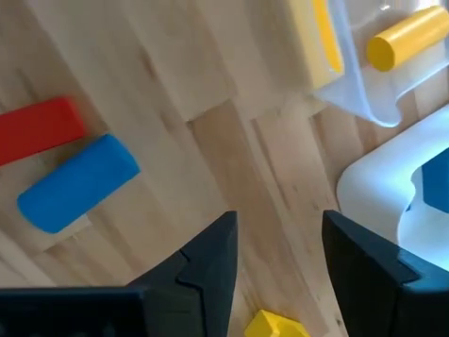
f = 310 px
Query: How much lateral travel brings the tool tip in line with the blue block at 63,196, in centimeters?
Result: left by 12.0 centimeters
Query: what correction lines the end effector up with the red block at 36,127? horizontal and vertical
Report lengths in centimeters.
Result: left by 13.2 centimeters, then up by 1.9 centimeters
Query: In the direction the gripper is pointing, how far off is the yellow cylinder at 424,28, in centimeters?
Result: 16.6 centimeters
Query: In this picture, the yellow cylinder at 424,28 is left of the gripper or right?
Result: right
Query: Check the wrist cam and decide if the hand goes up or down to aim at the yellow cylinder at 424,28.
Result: up
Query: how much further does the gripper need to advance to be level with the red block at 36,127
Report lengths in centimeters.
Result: 7.1 centimeters
